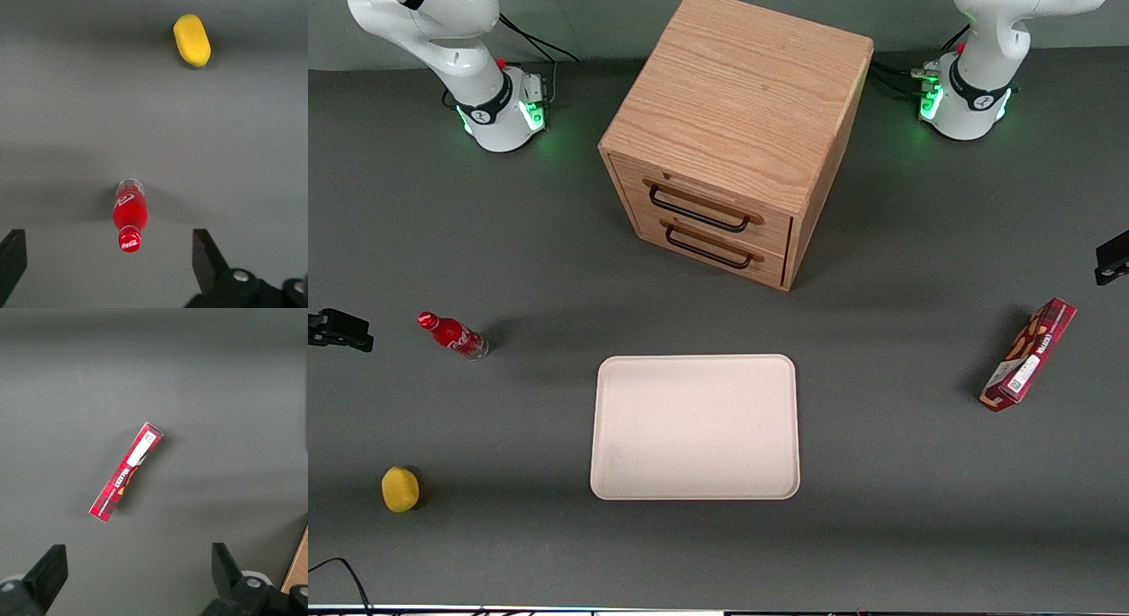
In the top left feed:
Measured only along the gripper's pointing direction, how far away from the fingertips is the lemon at pixel (192, 40) in mm?
=> roughly 311 millimetres
Is the coke bottle at pixel (129, 215) left or right of the robot hand?
=> right
Looking through the gripper camera, what's the vertical distance between the gripper's aim line and the lemon at pixel (192, 40) in mm?
=> up 166 millimetres
Left or right of the claw is the lemon at pixel (192, 40)?
=> right
how far ahead of the gripper tips is the coke bottle at pixel (129, 215) along its axis
Use mm.
=> roughly 229 millimetres
